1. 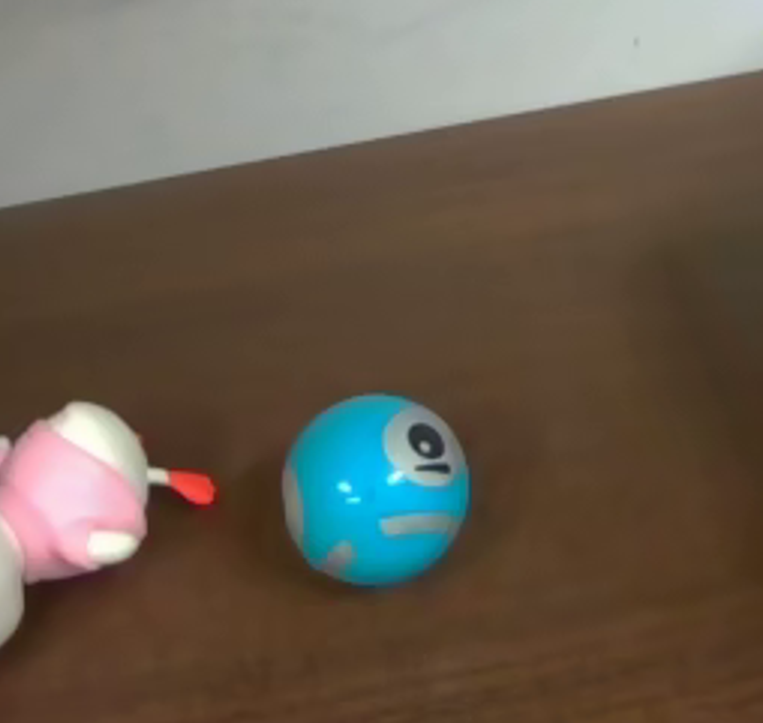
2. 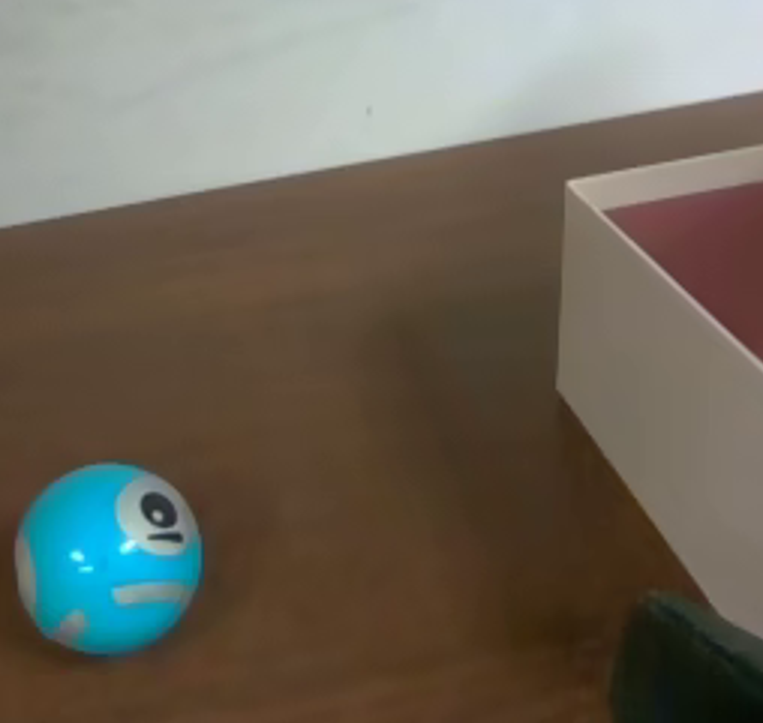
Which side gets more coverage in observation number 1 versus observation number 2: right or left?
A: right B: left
B
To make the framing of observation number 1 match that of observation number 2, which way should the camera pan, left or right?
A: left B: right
B
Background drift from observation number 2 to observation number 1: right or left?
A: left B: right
B
